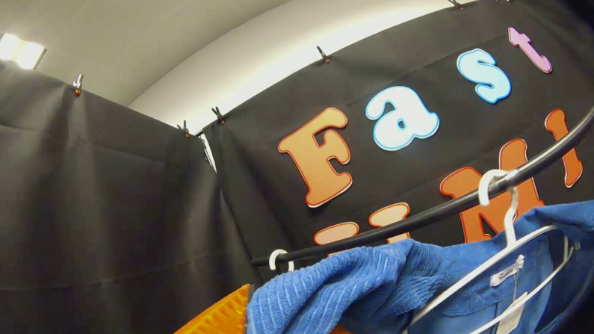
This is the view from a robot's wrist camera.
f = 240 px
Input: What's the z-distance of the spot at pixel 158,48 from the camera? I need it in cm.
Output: 177.3 cm
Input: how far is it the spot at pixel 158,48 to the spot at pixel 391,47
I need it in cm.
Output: 212.7 cm
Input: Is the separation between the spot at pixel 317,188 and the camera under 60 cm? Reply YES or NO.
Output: NO
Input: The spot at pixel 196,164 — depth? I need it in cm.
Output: 98.5 cm
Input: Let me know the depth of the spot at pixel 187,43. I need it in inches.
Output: 75.0 in
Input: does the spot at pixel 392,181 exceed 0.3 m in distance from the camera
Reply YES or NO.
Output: YES
